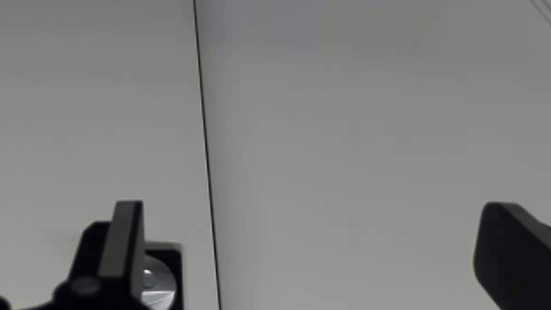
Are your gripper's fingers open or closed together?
The gripper's fingers are open, with a wide gap between them.
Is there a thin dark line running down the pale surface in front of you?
Yes, a thin dark line runs down the pale surface.
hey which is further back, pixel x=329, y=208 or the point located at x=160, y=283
pixel x=329, y=208
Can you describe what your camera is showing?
A plain light grey surface split by a thin dark seam, with a black fitting holding a round silvery piece at the lower left and dark gripper fingers at the lower left and right.
